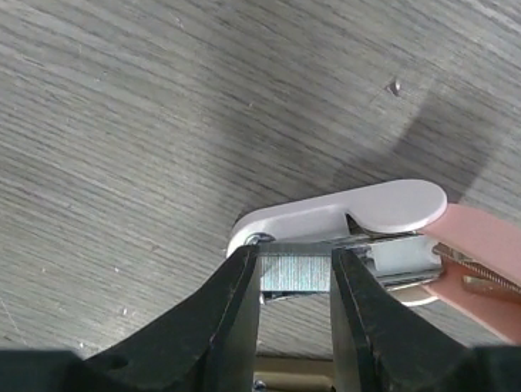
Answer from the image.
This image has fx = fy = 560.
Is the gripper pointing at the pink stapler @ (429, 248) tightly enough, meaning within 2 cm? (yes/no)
No
